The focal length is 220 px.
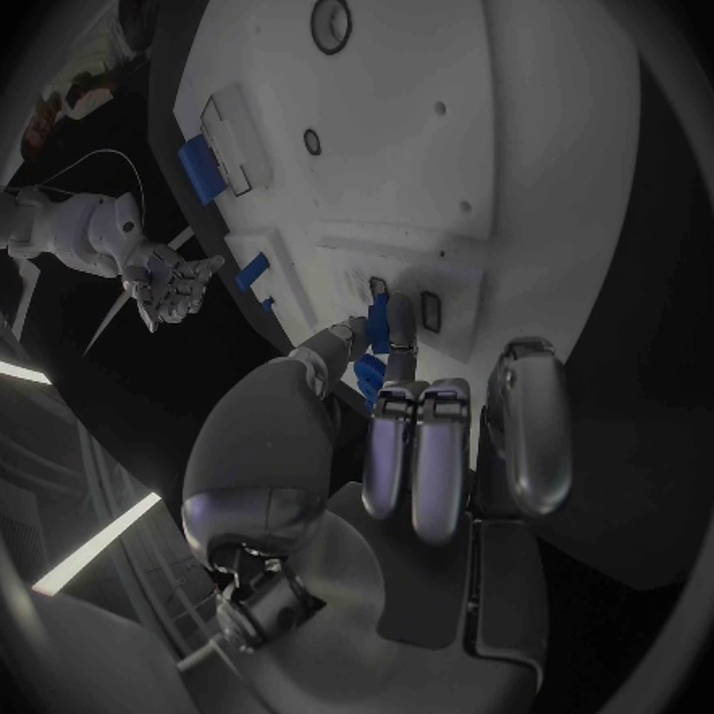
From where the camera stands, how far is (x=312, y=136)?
0.092 m

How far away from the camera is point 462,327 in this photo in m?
0.110

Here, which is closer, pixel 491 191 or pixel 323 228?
pixel 491 191

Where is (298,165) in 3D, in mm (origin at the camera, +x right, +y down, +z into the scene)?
(-35, -92, 111)

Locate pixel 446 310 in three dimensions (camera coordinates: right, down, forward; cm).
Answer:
(4.8, -2.0, 11.1)

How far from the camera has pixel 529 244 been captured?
0.068m

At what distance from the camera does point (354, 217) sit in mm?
113

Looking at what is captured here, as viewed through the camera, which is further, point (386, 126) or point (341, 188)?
point (341, 188)

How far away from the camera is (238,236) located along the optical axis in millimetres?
234

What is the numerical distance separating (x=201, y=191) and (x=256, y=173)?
102mm

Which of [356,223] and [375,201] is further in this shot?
[356,223]

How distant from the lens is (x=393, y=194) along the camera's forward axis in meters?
0.089

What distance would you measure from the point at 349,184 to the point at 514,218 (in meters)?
0.078

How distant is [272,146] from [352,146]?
0.080 metres

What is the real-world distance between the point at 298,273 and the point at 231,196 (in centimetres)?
11.6

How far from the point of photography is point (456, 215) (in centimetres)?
7.7

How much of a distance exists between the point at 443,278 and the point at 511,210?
4.2 centimetres

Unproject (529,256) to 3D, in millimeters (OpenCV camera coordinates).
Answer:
(70, -33, 70)

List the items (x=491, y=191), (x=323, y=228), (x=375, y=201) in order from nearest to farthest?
(x=491, y=191)
(x=375, y=201)
(x=323, y=228)

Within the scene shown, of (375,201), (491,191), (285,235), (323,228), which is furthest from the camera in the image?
(285,235)

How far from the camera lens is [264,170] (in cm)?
13.6

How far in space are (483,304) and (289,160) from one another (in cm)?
14.1

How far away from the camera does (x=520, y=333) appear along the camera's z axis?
0.093 metres
